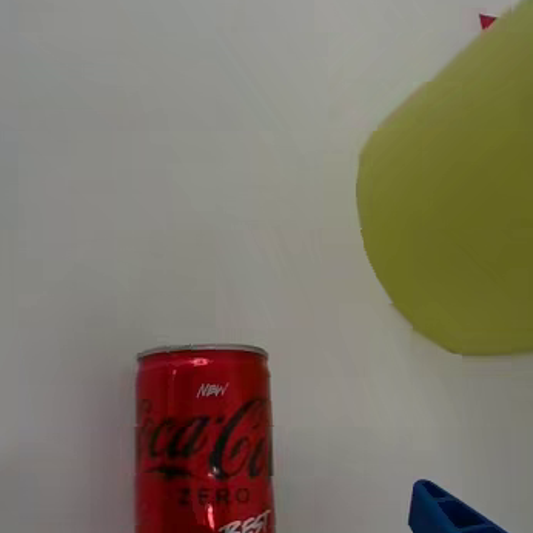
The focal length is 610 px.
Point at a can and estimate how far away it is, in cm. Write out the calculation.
Pixel: (205, 524)
Edge pixels: (136, 496), (271, 496)
Size in the image = 271 − 136 = 135 px
Physical size ≈ 4.8 cm
Depth = focal length × physical size / size in the image = 610 × 4.8 / 135 = 21.7 cm
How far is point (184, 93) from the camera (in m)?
0.295
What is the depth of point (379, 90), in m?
0.353
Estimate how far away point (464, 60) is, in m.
0.273
